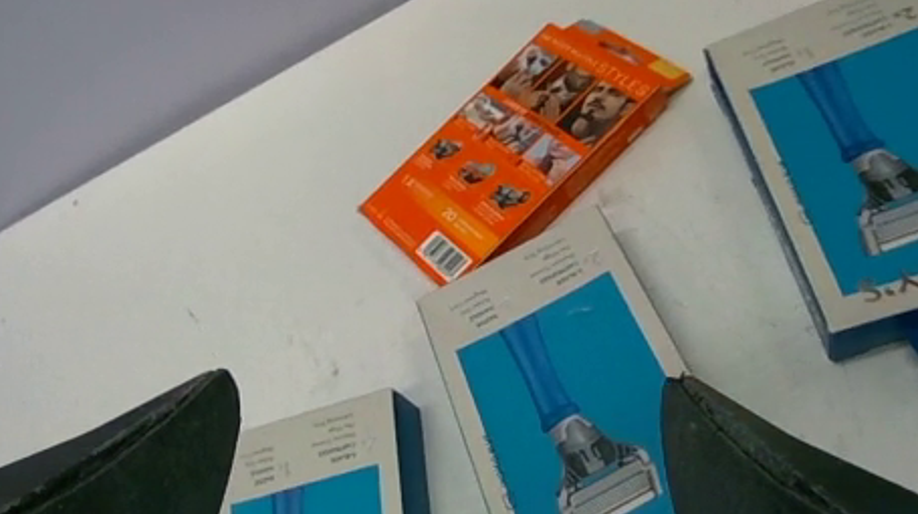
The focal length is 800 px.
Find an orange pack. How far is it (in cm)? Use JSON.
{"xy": [574, 97], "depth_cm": 47.1}
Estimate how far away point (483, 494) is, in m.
0.370
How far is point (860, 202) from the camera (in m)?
0.367
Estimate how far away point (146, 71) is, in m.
0.603
